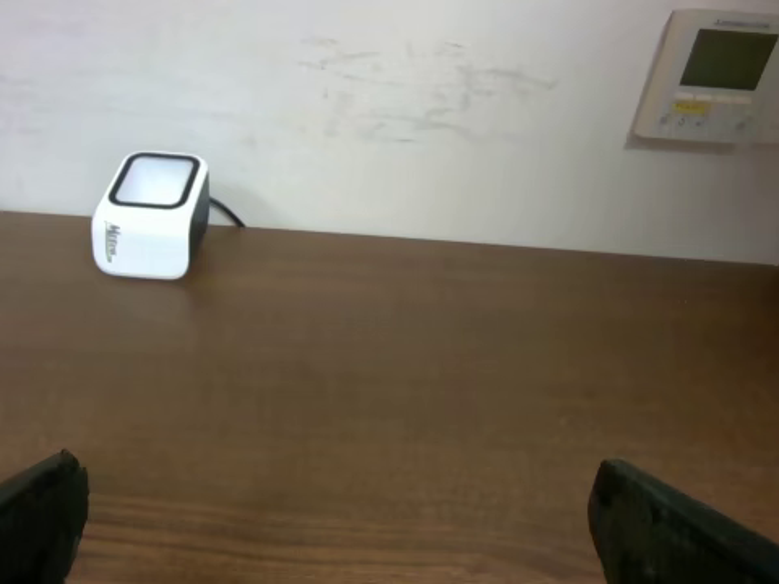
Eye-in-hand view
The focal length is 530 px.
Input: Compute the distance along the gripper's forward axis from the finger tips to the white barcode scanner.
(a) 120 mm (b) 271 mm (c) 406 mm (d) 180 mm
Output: c
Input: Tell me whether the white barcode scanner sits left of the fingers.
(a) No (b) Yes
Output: b
